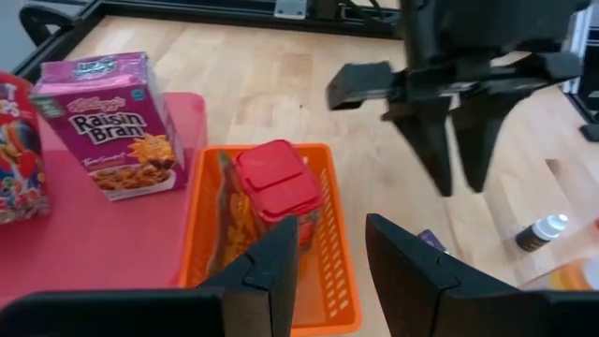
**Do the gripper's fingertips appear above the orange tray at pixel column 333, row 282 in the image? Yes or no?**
Yes.

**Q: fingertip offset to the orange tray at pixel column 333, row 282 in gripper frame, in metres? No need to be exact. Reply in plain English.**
The arm brings its fingertips to the orange tray at pixel column 333, row 282 by translating the gripper 0.01 m right, 0.10 m down and 0.08 m forward.

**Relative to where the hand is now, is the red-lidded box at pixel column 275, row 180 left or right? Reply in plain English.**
In the photo, the red-lidded box at pixel column 275, row 180 is found to the left of the gripper.

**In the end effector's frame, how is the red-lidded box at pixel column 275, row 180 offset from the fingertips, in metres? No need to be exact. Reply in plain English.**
In the end effector's frame, the offset from the fingertips to the red-lidded box at pixel column 275, row 180 is 0.03 m left, 0.02 m down and 0.10 m forward.

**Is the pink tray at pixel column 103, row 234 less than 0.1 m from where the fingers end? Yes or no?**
no

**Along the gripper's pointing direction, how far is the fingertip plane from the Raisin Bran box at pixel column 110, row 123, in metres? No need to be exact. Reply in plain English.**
The approach depth from the fingertips to the Raisin Bran box at pixel column 110, row 123 is about 0.12 m.

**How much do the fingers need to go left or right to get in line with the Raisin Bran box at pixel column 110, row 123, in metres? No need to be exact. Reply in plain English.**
For the fingers to line up with the Raisin Bran box at pixel column 110, row 123, the hand should shift 0.15 m left.

